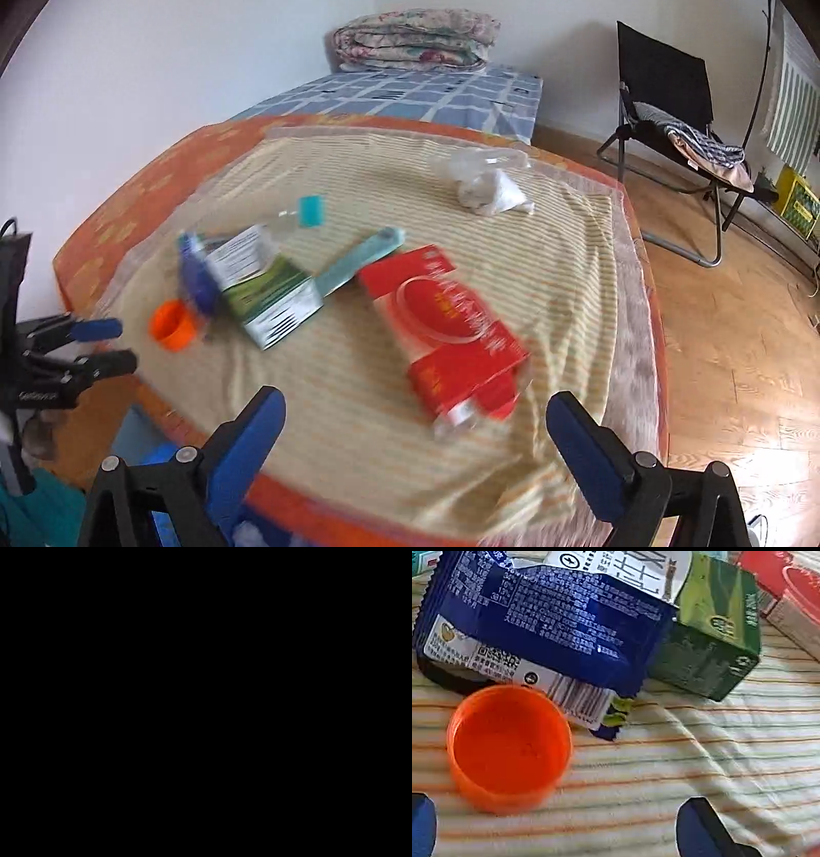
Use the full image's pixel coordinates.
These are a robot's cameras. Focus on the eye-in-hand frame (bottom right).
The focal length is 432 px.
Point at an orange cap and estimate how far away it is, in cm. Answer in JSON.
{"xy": [509, 756], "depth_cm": 17.1}
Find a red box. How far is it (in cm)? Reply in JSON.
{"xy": [816, 614], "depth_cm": 24.6}
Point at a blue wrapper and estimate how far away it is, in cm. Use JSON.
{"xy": [544, 614], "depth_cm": 16.4}
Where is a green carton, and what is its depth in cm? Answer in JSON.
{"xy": [711, 628], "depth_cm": 18.1}
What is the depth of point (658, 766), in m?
0.19
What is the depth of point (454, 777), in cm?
15.3
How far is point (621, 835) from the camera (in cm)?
16.9
